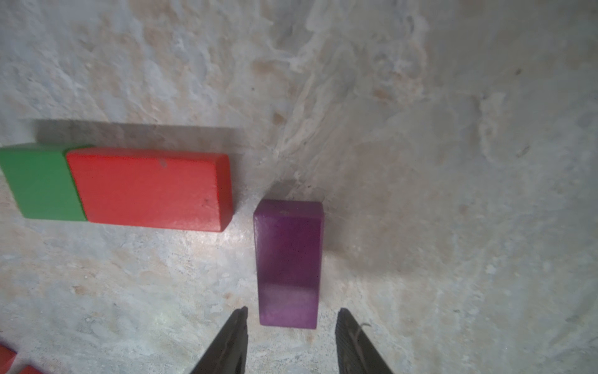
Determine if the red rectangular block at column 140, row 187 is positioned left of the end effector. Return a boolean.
true
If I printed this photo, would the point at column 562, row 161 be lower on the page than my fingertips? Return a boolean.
false
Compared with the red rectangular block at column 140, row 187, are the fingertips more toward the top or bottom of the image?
bottom
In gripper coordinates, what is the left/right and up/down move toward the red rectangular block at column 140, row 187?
0.062 m to the left, 0.052 m up
